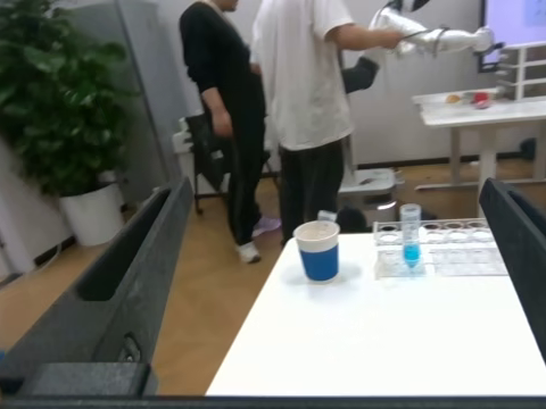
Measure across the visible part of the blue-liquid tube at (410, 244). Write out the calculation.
Real size ~ 10.6 cm
Opposite edges: (410, 205), (410, 267)
Apparent size = 267 - 205 = 62 px
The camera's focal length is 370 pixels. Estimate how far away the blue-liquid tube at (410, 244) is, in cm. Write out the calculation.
Depth = focal length * real size / apparent size = 370 * 10.6 / 62 = 63.3 cm
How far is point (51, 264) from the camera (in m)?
2.575
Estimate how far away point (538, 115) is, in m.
1.616
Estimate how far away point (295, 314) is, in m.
0.574
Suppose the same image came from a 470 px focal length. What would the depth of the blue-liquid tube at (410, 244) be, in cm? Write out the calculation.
Depth = focal length * real size / apparent size = 470 * 10.6 / 62 = 80.4 cm
